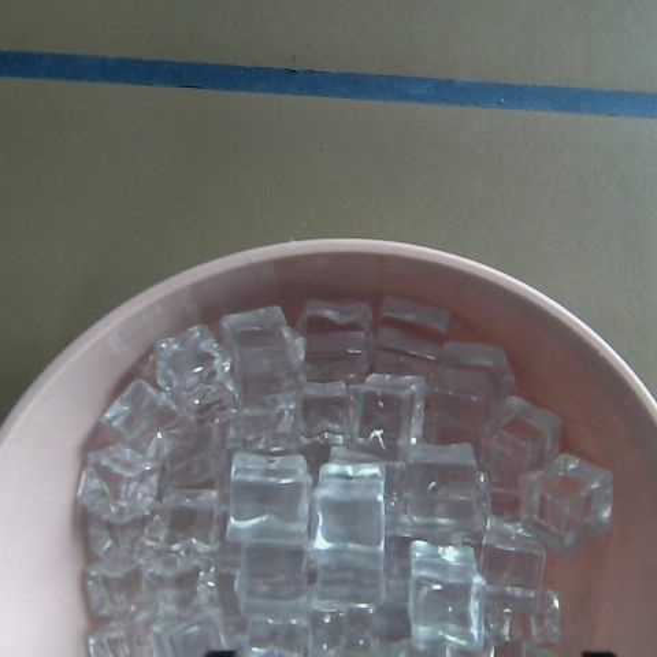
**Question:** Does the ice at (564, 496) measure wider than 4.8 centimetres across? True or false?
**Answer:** false

